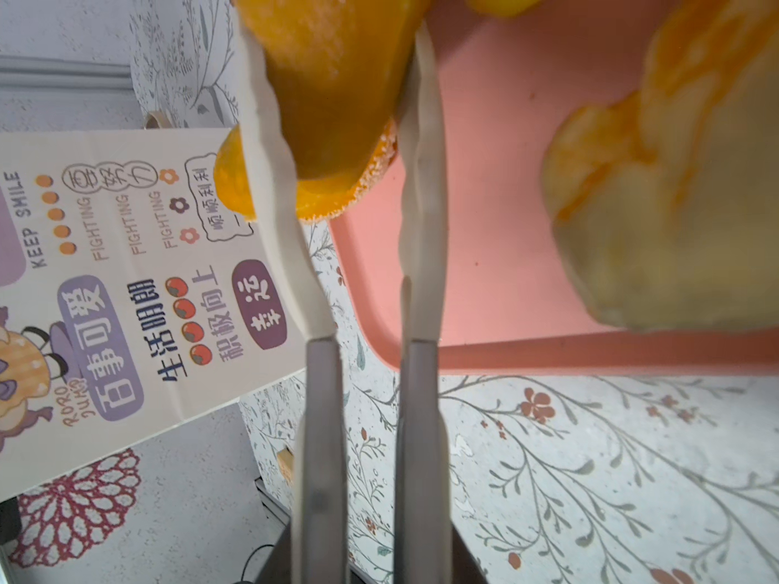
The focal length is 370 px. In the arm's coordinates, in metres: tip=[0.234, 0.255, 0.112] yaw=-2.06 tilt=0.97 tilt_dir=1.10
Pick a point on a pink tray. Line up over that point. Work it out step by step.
Pink tray: at (521, 70)
Going straight down, the gripper lands at: (572, 392)
Gap right in the image ≈ -0.040 m
Gap up in the image ≈ 0.101 m
Image right, in the arm's axes = (cos(yaw), sin(yaw)) = (cos(-2.06), sin(-2.06)) = (-0.470, -0.883)
Image up, in the arm's axes = (-sin(yaw), cos(yaw)) = (0.883, -0.470)
Move = gap right × image right + gap up × image up = -0.040 × (-0.470, -0.883) + 0.101 × (0.883, -0.470) = (0.108, -0.012) m
Goal = tip + move = (0.234, 0.255) + (0.108, -0.012) = (0.342, 0.243) m
Length of the move = √(0.108² + (-0.012)²) = 0.109 m
Lined up already (within 0.02 m)? 0.109 ≥ 0.02, so no
